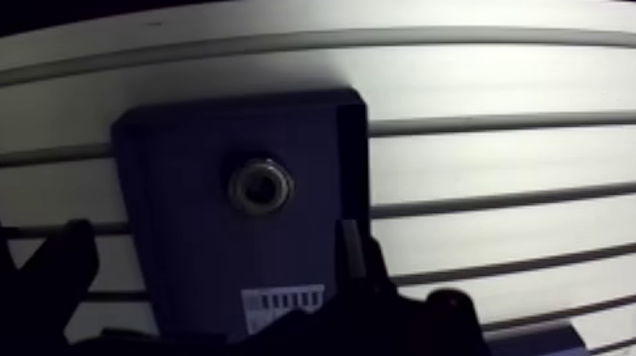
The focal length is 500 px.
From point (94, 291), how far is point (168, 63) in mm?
158

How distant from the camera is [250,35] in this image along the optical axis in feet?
0.810

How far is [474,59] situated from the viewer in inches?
10.15

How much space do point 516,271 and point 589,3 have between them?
0.586 ft

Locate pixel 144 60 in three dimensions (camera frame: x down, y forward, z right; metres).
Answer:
(-0.063, 0.254, -0.093)

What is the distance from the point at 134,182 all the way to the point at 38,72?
0.088 metres

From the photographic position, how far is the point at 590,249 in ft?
1.022

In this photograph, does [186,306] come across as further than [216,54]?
Yes

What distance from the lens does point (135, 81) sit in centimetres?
25.2

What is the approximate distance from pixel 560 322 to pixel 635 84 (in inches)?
7.17

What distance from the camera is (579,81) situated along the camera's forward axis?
0.869 ft

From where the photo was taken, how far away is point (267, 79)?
25.7 cm

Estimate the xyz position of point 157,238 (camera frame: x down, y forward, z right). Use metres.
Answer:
(0.035, 0.278, -0.092)

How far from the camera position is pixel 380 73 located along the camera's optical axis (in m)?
0.259

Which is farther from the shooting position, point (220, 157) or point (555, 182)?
point (555, 182)

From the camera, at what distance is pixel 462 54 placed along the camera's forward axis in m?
0.256

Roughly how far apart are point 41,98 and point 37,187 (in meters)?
0.057

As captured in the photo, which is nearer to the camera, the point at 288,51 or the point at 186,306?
the point at 288,51

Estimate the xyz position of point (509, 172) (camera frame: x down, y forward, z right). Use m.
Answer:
(-0.003, 0.285, 0.114)

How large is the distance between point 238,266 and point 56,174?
122mm

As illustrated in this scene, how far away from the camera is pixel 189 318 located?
0.302 metres
